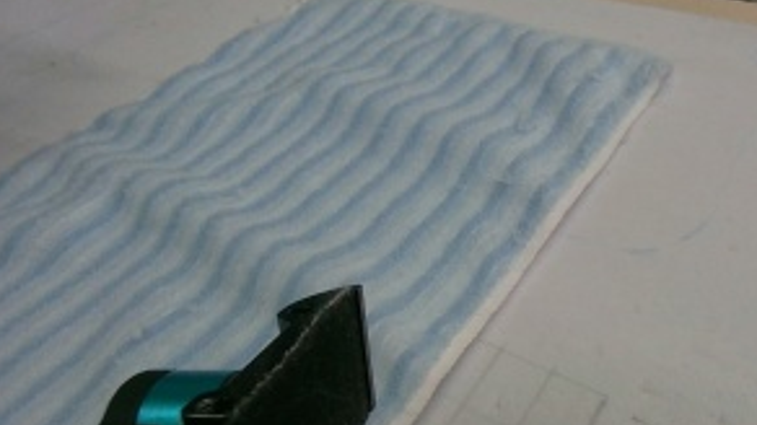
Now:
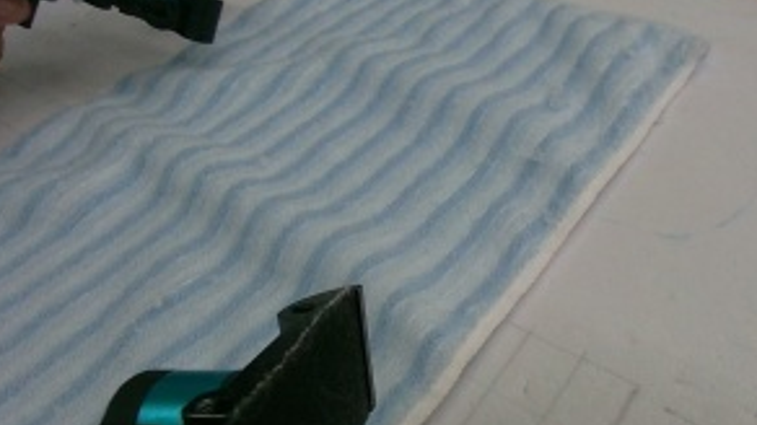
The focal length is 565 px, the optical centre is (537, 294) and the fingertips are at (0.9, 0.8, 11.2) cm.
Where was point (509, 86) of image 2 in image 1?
[479, 111]
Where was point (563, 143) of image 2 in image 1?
[532, 165]
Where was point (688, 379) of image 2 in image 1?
[654, 388]
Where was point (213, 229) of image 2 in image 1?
[192, 260]
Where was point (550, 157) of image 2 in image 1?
[519, 178]
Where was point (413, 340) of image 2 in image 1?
[387, 361]
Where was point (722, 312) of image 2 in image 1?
[686, 322]
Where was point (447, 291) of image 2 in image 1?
[420, 312]
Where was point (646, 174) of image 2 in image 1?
[612, 192]
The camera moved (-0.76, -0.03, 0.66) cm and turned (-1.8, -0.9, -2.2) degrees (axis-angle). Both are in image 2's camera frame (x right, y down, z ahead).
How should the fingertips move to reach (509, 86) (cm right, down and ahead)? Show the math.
In image 1: (479, 111)
Lens distortion: small
Without the rotation = (479, 111) rotated by (1.8, 0.9, 2.2) degrees = (495, 90)
Disparity in x = 495 - 509 = -14 px
Pixels from centre = 495 - 537 = -42 px
Depth = (focal length × move right - pixels from centre × move ahead) / disparity = (565 × (-0.76) - (-42) × 0.66) / (-14) = (-429.4 - (-27.72)) / (-14) = -401.68 / (-14) = 28.7 cm
Right of the camera = (x - centre x) × depth / focal length = (509 - 537) × 28.7 / 565 = -1.4 cm
Down from the camera = (y - centre y) × depth / focal length = (86 - 294) × 28.7 / 565 = -10.6 cm
From the fingertips = (right, down, depth) - fingertips = (-1.4, -10.6, 28.7) - (0.9, 0.8, 11.2) = (-2.3, -11.4, 17.5) cm
Between the fingers? no
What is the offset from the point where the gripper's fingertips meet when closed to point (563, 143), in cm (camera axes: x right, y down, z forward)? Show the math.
In image 1: (532, 165)
Lens distortion: small
Without the rotation = (532, 165) rotated by (1.8, 0.9, 2.2) degrees = (546, 146)
Disparity in x = 546 - 563 = -17 px
Pixels from centre = 546 - 537 = 9 px
Depth = (focal length × move right - pixels from centre × move ahead) / disparity = (565 × (-0.76) - 9 × 0.66) / (-17) = (-429.4 - 5.94) / (-17) = -435.34 / (-17) = 25.6 cm
Right of the camera = (x - centre x) × depth / focal length = (563 - 537) × 25.6 / 565 = 1.2 cm
Down from the camera = (y - centre y) × depth / focal length = (143 - 294) × 25.6 / 565 = -6.8 cm
From the fingertips = (right, down, depth) - fingertips = (1.2, -6.8, 25.6) - (0.9, 0.8, 11.2) = (0.3, -7.6, 14.4) cm
Between the fingers? no
